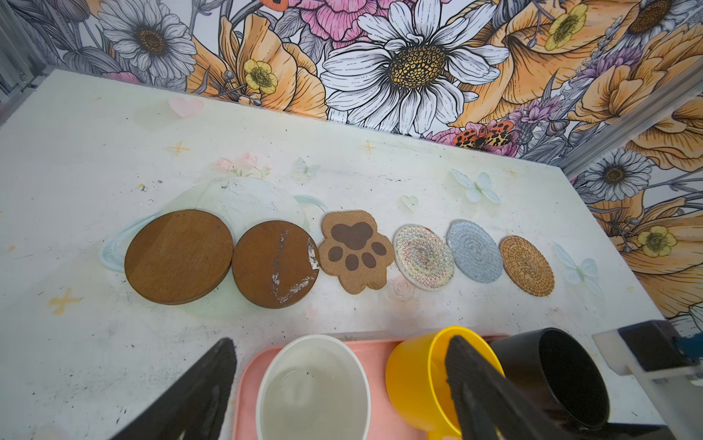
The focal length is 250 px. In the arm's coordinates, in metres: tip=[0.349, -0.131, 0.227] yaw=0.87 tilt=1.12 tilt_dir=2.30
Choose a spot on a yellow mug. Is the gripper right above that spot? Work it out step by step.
Yellow mug: at (418, 390)
Spot straight below the gripper: (285, 388)
Gap right in the image ≈ 0.107 m
Gap up in the image ≈ -0.005 m
Image right, in the arm's axes = (cos(yaw), sin(yaw)) = (cos(0.87), sin(0.87)) = (0.645, 0.764)
Image up, in the arm's axes = (-sin(yaw), cos(yaw)) = (-0.764, 0.645)
Move = gap right * image right + gap up * image up = 0.107 * (0.645, 0.764) + (-0.005) * (-0.764, 0.645) = (0.073, 0.079) m
Goal = tip + move = (0.349, -0.131) + (0.073, 0.079) = (0.422, -0.052) m
Length of the move = sqrt(0.073^2 + 0.079^2) = 0.108 m
Lined up (within 0.02 m)? 0.108 >= 0.02, so no
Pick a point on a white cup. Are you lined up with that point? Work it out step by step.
White cup: at (313, 400)
Spot straight below the gripper: (285, 388)
Gap right in the image ≈ 0.030 m
Gap up in the image ≈ -0.010 m
Image right, in the arm's axes = (cos(yaw), sin(yaw)) = (cos(0.87), sin(0.87)) = (0.645, 0.764)
Image up, in the arm's axes = (-sin(yaw), cos(yaw)) = (-0.764, 0.645)
Move = gap right * image right + gap up * image up = 0.030 * (0.645, 0.764) + (-0.010) * (-0.764, 0.645) = (0.027, 0.016) m
Goal = tip + move = (0.349, -0.131) + (0.027, 0.016) = (0.376, -0.115) m
Length of the move = sqrt(0.027^2 + 0.016^2) = 0.031 m
Lined up (within 0.02 m)? 0.031 >= 0.02, so no
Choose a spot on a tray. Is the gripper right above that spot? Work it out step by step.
Tray: at (367, 349)
Spot straight below the gripper: (285, 388)
Gap right in the image ≈ 0.093 m
Gap up in the image ≈ 0.038 m
Image right, in the arm's axes = (cos(yaw), sin(yaw)) = (cos(0.87), sin(0.87)) = (0.645, 0.764)
Image up, in the arm's axes = (-sin(yaw), cos(yaw)) = (-0.764, 0.645)
Move = gap right * image right + gap up * image up = 0.093 * (0.645, 0.764) + 0.038 * (-0.764, 0.645) = (0.031, 0.096) m
Goal = tip + move = (0.349, -0.131) + (0.031, 0.096) = (0.380, -0.035) m
Length of the move = sqrt(0.031^2 + 0.096^2) = 0.101 m
Lined up (within 0.02 m)? 0.101 >= 0.02, so no
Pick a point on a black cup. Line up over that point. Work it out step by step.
Black cup: at (569, 374)
Spot straight below the gripper: (285, 388)
Gap right in the image ≈ 0.307 m
Gap up in the image ≈ 0.010 m
Image right, in the arm's axes = (cos(yaw), sin(yaw)) = (cos(0.87), sin(0.87)) = (0.645, 0.764)
Image up, in the arm's axes = (-sin(yaw), cos(yaw)) = (-0.764, 0.645)
Move = gap right * image right + gap up * image up = 0.307 * (0.645, 0.764) + 0.010 * (-0.764, 0.645) = (0.190, 0.241) m
Goal = tip + move = (0.349, -0.131) + (0.190, 0.241) = (0.539, 0.110) m
Length of the move = sqrt(0.190^2 + 0.241^2) = 0.307 m
Lined up before moving (within 0.02 m)? 0.307 >= 0.02, so no
